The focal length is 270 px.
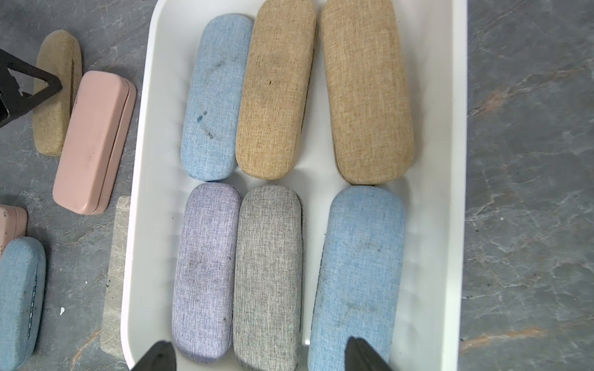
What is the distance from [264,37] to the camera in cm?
24.6

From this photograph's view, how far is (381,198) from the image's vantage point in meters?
0.220

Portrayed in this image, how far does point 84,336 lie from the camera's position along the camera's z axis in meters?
0.296

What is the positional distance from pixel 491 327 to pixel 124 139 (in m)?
0.410

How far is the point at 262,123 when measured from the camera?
236mm

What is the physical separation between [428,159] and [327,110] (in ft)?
0.324

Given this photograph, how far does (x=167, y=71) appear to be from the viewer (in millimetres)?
246

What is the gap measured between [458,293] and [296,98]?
0.173 meters

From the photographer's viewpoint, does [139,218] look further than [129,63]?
No

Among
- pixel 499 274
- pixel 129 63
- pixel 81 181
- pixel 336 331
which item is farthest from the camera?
pixel 129 63

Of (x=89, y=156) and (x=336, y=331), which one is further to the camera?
(x=89, y=156)

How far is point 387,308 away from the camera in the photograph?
20.9 centimetres

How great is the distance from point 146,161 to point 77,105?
173mm

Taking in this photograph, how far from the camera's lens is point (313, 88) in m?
0.271

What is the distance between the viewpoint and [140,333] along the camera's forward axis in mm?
215

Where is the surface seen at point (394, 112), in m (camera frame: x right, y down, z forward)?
(0.072, -0.051, 0.220)

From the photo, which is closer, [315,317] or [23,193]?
[315,317]

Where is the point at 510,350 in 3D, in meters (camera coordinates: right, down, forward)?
(0.159, 0.118, 0.221)

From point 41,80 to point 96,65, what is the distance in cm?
7.1

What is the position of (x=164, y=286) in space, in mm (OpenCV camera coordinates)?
(-132, 94, 246)

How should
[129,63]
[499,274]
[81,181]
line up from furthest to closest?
[129,63], [81,181], [499,274]

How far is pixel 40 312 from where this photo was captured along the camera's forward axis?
0.313m

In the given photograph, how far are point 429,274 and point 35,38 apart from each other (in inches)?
23.59
